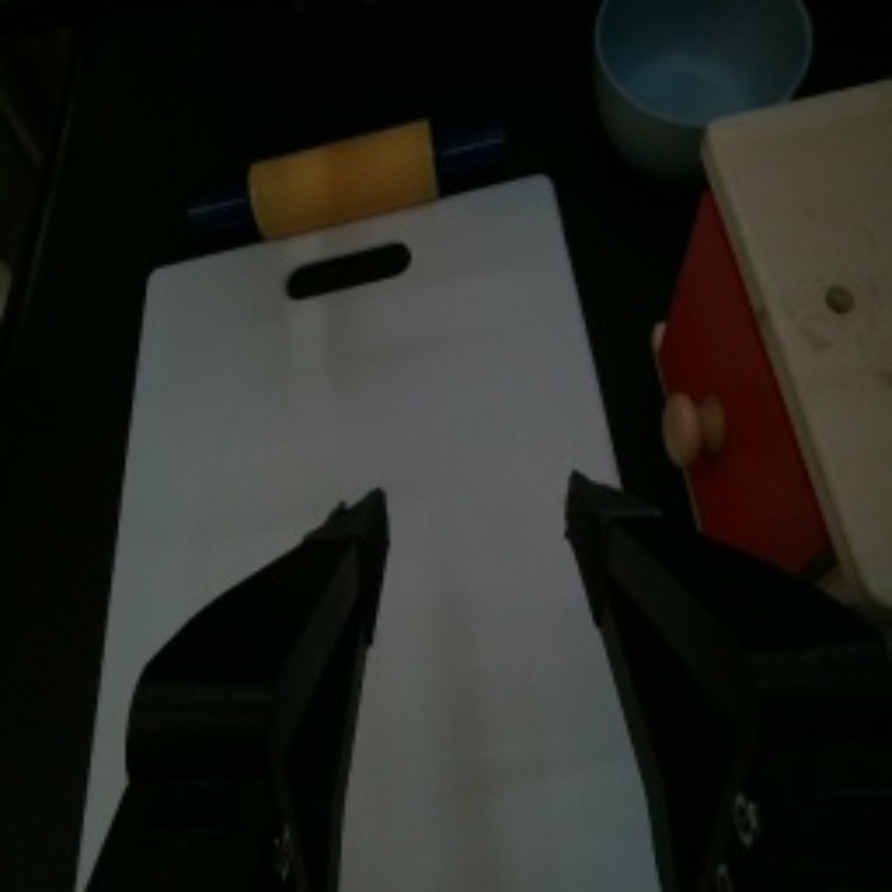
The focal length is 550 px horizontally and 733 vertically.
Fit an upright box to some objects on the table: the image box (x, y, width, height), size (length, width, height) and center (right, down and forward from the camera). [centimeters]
- yellow rolling pin: [188, 118, 317, 122], [18.9, 5.2, 3.7], [-6.2, -12.0, 33.7] cm

